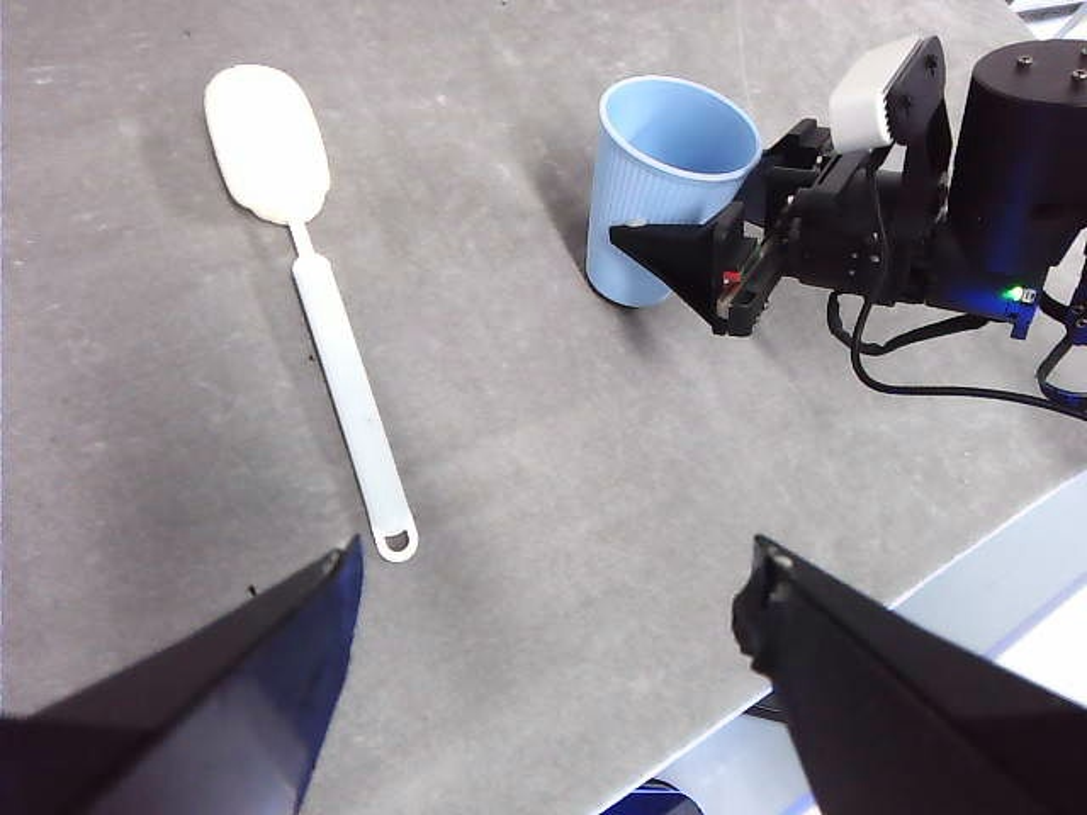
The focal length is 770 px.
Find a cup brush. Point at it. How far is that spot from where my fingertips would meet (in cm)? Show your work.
Where the fingertips would meet: pixel (555, 564), depth ≈ 13.3 cm
Cup brush: pixel (347, 408), depth ≈ 37.3 cm
Ahead = object depth − fingertip depth = 37.3 − 13.3 = 24.0 cm
Right of the fingertips ≈ -10.1 cm
Down from the fingertips ≈ -2.7 cm
Distance = √(ahead² + right² + down²) = √(24.0² + (-10.1)² + (-2.7)²) = 26.2 cm
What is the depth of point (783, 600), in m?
0.12
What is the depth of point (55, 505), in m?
0.33
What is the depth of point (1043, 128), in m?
0.28
